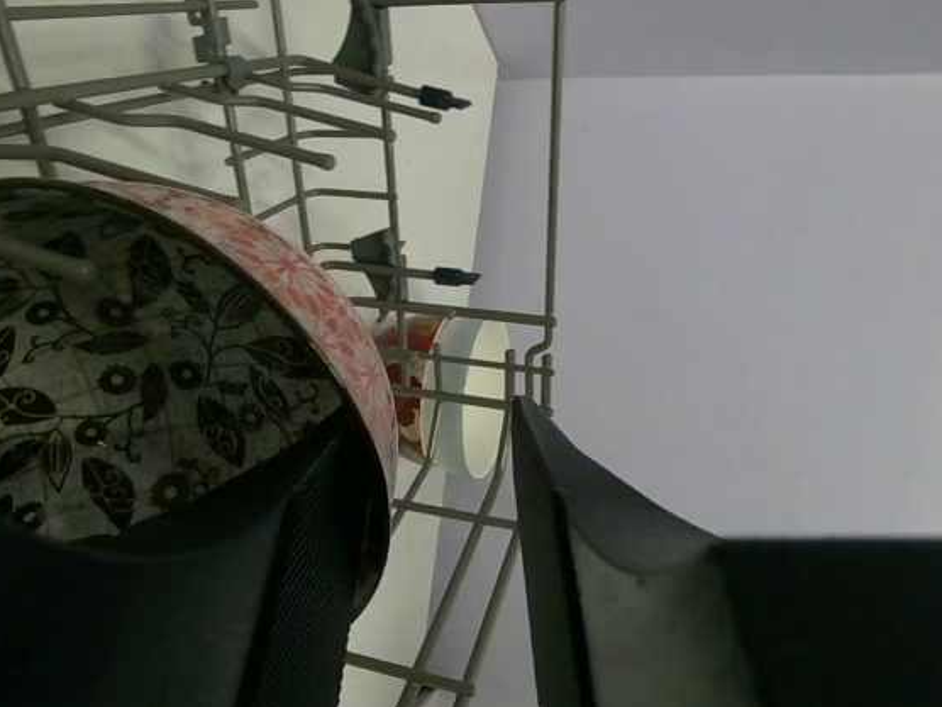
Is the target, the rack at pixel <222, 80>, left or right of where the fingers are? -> left
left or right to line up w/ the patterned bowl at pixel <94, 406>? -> left
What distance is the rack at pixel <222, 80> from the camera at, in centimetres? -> 25.5cm
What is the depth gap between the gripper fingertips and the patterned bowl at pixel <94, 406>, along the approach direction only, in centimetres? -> 1.1cm
